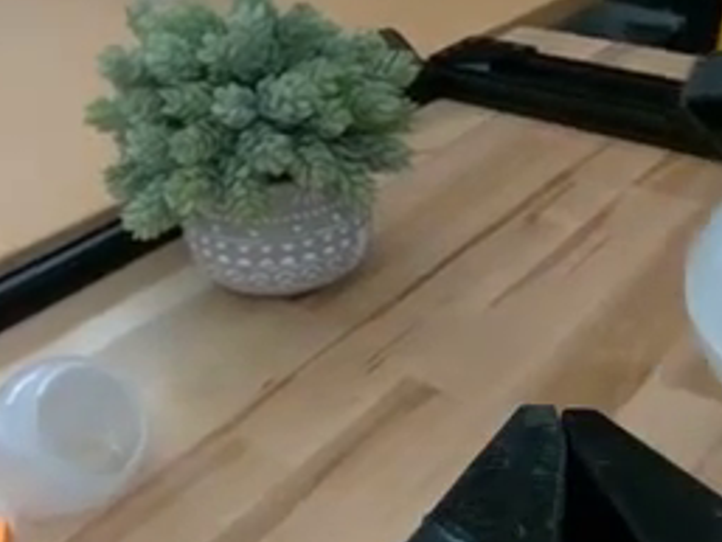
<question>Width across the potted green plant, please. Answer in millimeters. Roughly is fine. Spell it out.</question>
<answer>One hundred twenty-six millimetres.</answer>
